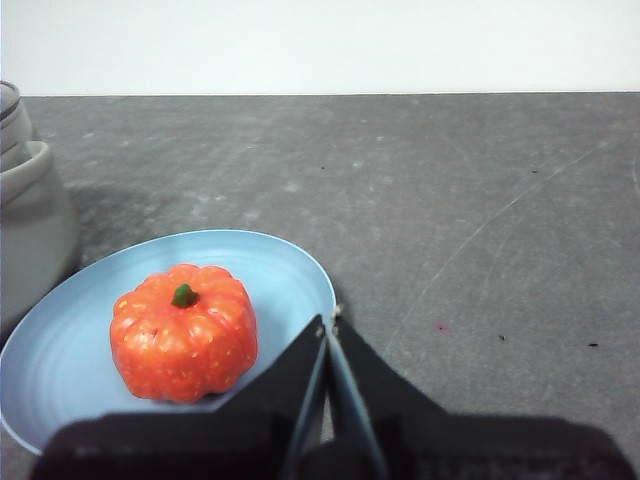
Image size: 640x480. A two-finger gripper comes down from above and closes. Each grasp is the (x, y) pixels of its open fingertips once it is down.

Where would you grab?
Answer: [[100, 363], [260, 303]]

